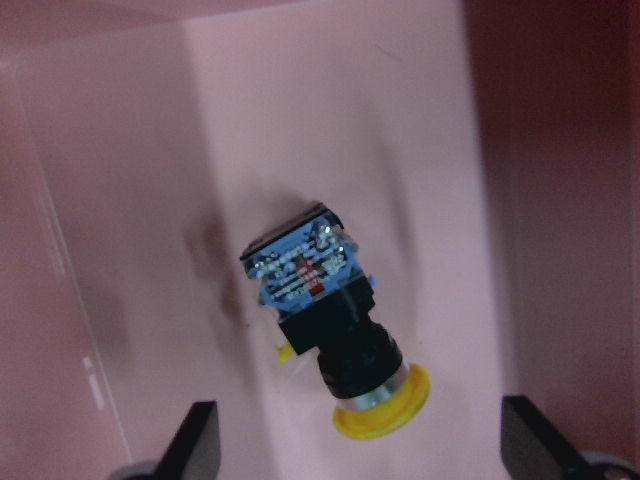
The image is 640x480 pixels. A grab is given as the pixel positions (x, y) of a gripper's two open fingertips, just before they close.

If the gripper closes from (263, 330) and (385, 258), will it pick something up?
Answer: Yes

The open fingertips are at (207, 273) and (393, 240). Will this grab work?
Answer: Yes

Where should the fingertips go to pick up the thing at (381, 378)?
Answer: [[267, 344], [397, 274]]

